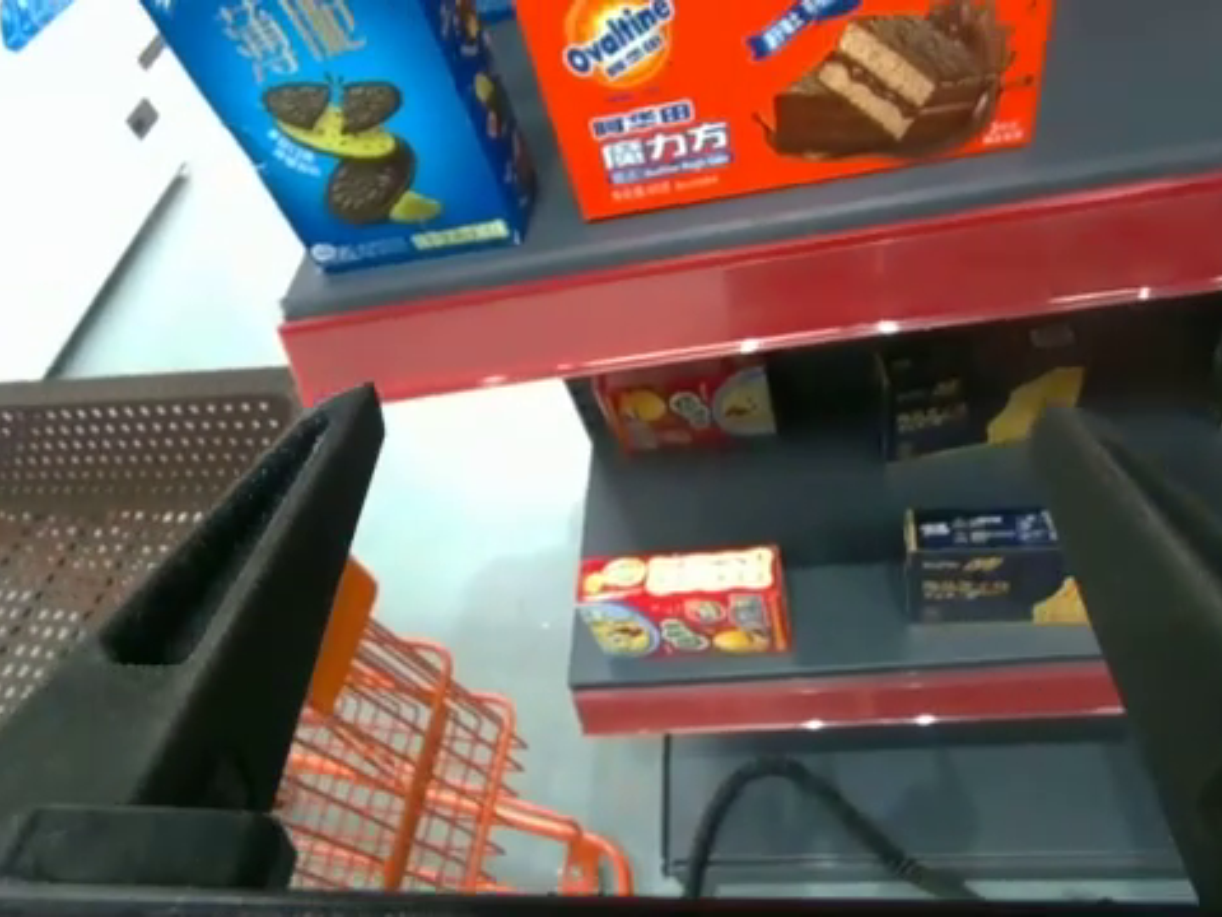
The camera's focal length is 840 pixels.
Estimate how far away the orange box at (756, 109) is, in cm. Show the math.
Actual size ≈ 17.4 cm
Opposite edges: (548, 109), (1034, 109)
Size in pixels = 1034 - 548 = 486 px
Depth = focal length × actual size / size in pixels = 840 × 17.4 / 486 = 30.1 cm
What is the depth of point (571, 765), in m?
1.28
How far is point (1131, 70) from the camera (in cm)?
32.5
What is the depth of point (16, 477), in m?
0.54
